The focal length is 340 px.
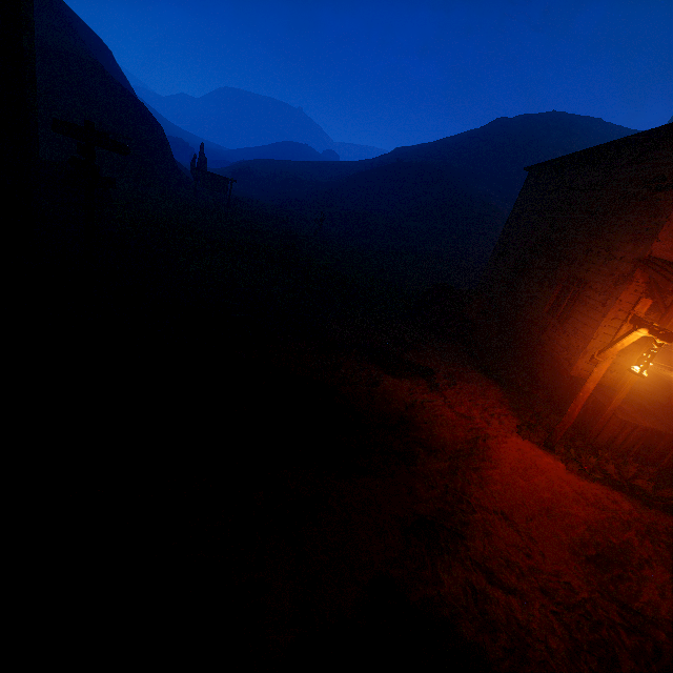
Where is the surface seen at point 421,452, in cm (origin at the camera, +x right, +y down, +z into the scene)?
(144, 197, 571)

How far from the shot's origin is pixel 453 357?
10.6 m

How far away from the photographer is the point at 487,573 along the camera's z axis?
4.00 meters

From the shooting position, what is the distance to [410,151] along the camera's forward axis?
56.9 meters

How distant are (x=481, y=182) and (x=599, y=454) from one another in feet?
148

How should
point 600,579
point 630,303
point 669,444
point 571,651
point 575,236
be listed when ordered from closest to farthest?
point 571,651 → point 600,579 → point 669,444 → point 630,303 → point 575,236

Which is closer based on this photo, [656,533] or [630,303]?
[656,533]

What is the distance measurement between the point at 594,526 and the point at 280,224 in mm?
26325

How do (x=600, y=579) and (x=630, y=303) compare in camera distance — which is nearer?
(x=600, y=579)

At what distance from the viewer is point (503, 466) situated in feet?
19.9

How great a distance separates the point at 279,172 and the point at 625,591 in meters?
62.2

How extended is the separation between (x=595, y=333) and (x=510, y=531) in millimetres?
6222

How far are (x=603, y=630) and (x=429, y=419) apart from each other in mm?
3620

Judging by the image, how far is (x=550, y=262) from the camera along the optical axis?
38.2 feet

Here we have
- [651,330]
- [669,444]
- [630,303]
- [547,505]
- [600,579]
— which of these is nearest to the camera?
[600,579]

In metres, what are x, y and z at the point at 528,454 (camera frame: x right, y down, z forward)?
(3.79, 2.34, 6.65)

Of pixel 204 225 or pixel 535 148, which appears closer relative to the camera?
pixel 204 225

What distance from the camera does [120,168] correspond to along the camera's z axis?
2278 cm

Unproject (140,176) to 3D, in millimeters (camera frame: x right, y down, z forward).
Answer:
(-13887, -11356, 23828)

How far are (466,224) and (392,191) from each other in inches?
523

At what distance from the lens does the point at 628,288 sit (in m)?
7.99

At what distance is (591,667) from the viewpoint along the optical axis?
3.38 metres

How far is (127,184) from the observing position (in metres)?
21.5
